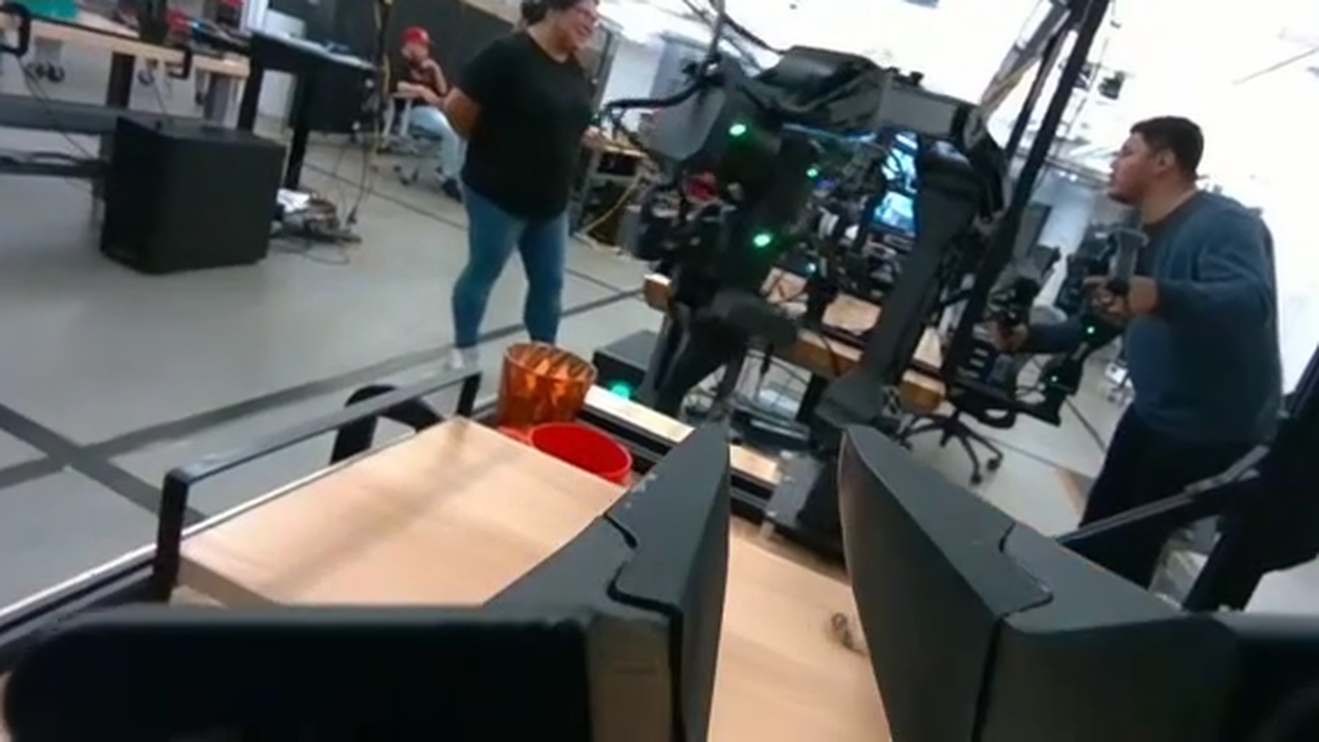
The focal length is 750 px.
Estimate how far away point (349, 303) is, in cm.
356.6
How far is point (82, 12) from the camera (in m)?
3.087
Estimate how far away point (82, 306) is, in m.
2.653
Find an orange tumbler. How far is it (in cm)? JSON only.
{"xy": [546, 373], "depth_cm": 72.2}
